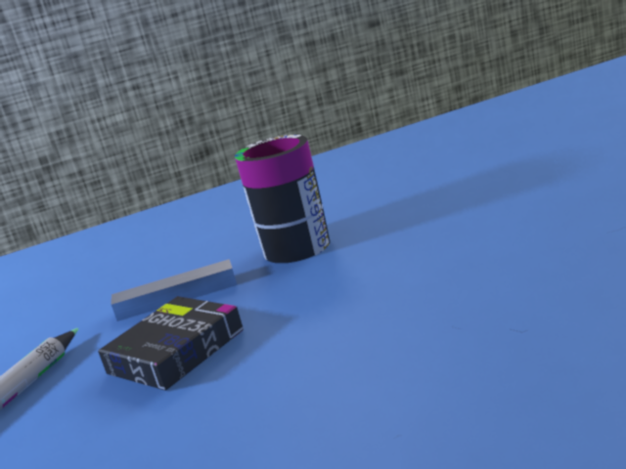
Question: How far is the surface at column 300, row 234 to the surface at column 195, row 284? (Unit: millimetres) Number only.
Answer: 66

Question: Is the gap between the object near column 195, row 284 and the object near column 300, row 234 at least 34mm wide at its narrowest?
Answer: No

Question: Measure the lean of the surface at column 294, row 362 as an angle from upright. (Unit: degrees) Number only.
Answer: 90

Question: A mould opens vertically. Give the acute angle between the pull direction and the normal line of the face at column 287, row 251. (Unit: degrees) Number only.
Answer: 88

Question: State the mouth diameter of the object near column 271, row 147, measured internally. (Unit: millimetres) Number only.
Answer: 33

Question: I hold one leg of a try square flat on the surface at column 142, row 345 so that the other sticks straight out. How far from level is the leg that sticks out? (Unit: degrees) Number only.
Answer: 90

